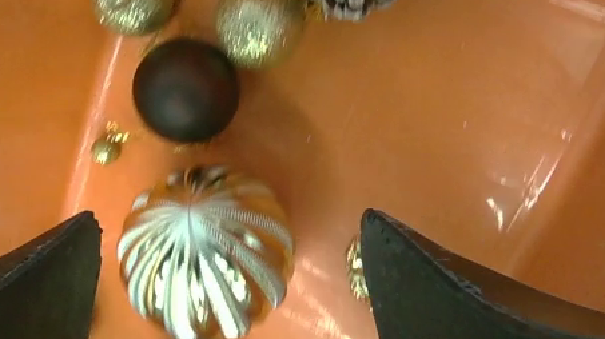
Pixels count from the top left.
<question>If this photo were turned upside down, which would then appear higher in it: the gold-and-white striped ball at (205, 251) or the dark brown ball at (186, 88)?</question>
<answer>the gold-and-white striped ball</answer>
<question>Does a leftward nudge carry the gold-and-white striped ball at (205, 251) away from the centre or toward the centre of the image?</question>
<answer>away from the centre</answer>
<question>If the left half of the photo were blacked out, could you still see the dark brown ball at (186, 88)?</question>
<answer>no</answer>
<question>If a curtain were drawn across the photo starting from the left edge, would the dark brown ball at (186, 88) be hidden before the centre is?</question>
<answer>yes</answer>
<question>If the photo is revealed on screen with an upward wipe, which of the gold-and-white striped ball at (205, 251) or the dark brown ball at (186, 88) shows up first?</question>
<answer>the gold-and-white striped ball</answer>
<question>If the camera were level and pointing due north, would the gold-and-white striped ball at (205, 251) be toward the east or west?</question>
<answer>west</answer>
